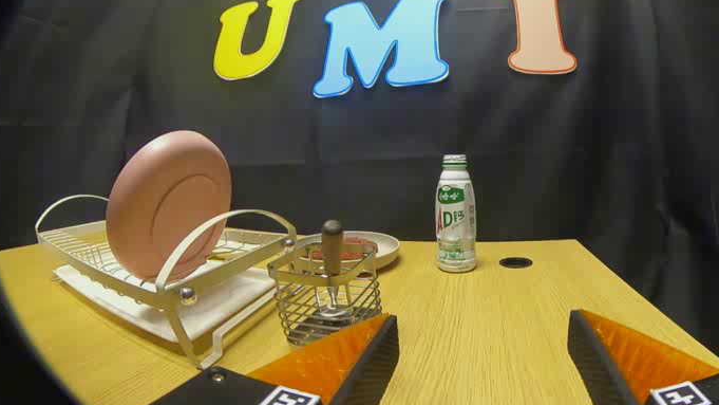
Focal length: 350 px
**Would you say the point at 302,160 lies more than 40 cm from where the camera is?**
Yes.

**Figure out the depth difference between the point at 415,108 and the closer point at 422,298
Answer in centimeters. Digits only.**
30.3

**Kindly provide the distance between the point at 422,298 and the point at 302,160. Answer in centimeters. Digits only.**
53.5

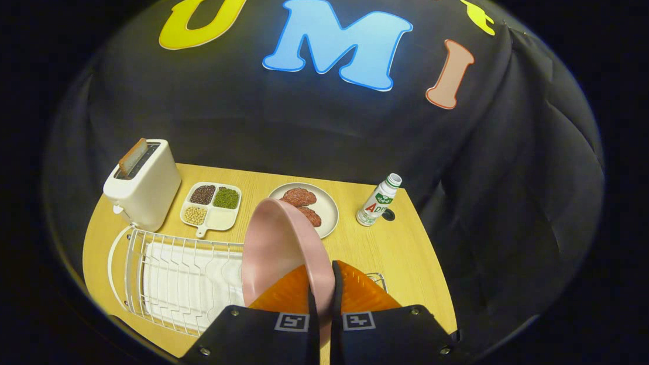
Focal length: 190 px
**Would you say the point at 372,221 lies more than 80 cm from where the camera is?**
No.

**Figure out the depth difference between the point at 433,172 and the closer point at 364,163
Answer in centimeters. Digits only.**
10.7

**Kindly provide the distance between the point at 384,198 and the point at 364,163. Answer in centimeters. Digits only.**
22.7

